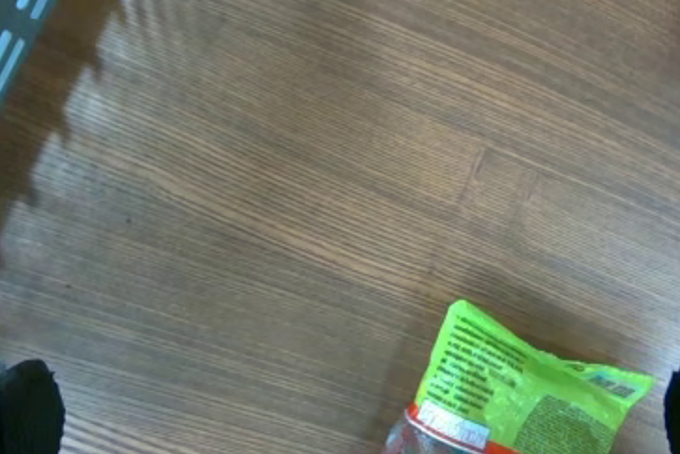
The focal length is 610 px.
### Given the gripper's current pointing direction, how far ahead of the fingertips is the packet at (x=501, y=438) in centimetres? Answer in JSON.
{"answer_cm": 16.8}

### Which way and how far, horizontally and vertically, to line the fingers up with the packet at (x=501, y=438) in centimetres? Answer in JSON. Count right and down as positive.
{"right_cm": 7.5, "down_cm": 20.5}

